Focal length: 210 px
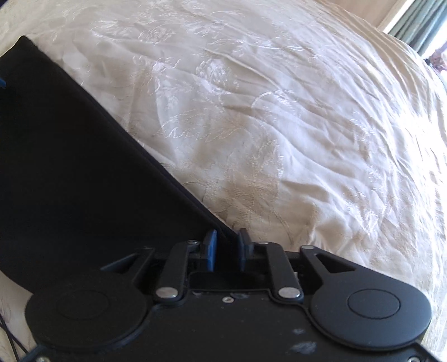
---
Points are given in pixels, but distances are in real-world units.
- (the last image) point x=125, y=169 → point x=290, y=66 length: 264 millimeters
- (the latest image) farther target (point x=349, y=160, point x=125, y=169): point x=349, y=160
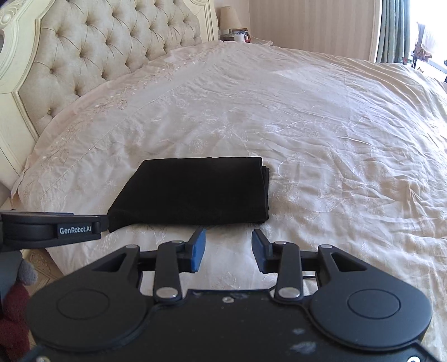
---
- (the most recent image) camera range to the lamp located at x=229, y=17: 1498 millimeters
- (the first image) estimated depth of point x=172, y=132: 177 millimeters
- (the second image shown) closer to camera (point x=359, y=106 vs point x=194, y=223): point x=194, y=223
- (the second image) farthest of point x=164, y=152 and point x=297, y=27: point x=297, y=27
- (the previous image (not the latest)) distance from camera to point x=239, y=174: 178 millimeters
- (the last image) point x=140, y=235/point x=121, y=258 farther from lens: point x=140, y=235
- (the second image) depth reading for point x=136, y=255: 78 millimeters
